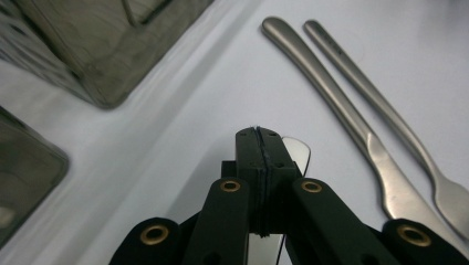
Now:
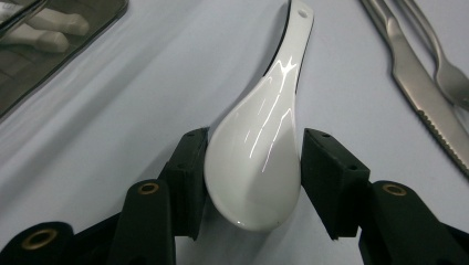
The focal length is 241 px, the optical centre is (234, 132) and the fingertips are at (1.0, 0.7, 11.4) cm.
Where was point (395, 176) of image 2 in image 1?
out of view
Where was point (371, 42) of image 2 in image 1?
[353, 167]
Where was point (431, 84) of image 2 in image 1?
[434, 216]
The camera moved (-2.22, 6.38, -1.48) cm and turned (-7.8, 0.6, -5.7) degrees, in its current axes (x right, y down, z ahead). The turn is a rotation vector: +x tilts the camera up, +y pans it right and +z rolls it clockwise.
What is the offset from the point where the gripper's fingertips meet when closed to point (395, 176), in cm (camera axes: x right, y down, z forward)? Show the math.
Match in image 1: out of view, so can't triangulate
Estimated depth ≈ 12.3 cm
Right of the camera = (x - centre x) · depth / focal length = (395 - 234) · 12.3 / 241 = 8.2 cm
Down from the camera = (y - centre y) · depth / focal length = (176 - 132) · 12.3 / 241 = 2.2 cm
From the fingertips = (right, down, depth) - fingertips = (8.2, 2.2, 12.3) - (1.0, 0.7, 11.4) = (7.2, 1.5, 0.9) cm
Between the fingers? no
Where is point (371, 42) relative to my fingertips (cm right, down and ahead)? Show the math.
Match in image 1: (353, 167)
Lens distortion: small
Corrected for the turn = (353, 167) rotated by (7.8, -0.6, 5.7) degrees = (346, 145)
Disparity in y = 145 - 42 = 103 px
Pixels from centre = 145 - 132 = 13 px
Depth = (focal length · move down - pixels from centre · move ahead) / disparity = (241 · 6.38 - 13 · (-1.48)) / 103 = (1537.58 - (-19.24)) / 103 = 1556.82 / 103 = 15.1 cm
Right of the camera = (x - centre x) · depth / focal length = (371 - 234) · 15.1 / 241 = 8.6 cm
Down from the camera = (y - centre y) · depth / focal length = (42 - 132) · 15.1 / 241 = -5.6 cm
From the fingertips = (right, down, depth) - fingertips = (8.6, -5.6, 15.1) - (1.0, 0.7, 11.4) = (7.6, -6.3, 3.7) cm
Between the fingers? no
